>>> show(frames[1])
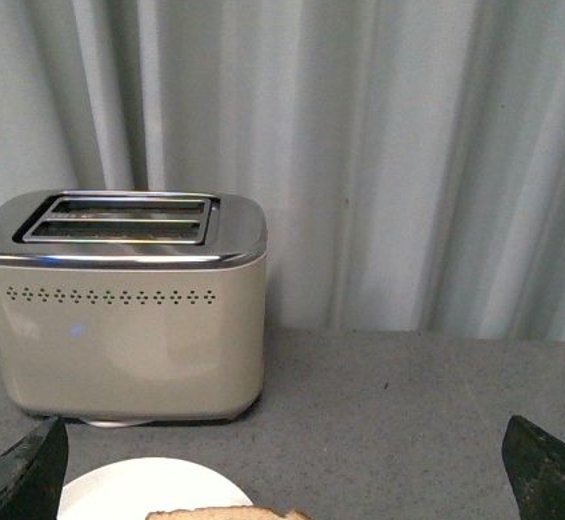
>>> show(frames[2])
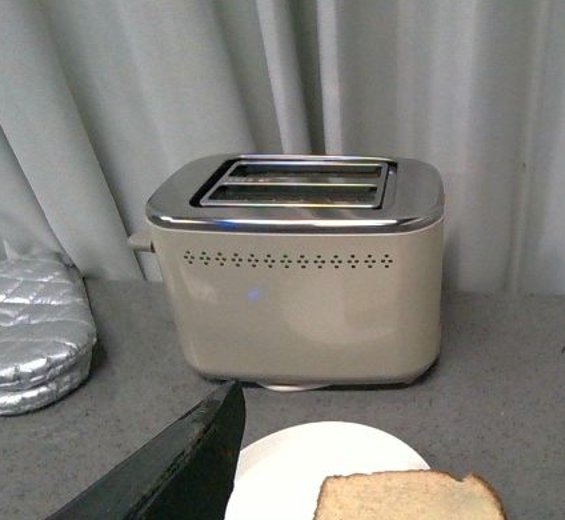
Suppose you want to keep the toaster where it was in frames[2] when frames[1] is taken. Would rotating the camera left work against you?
No.

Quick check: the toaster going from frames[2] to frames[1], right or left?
Left.

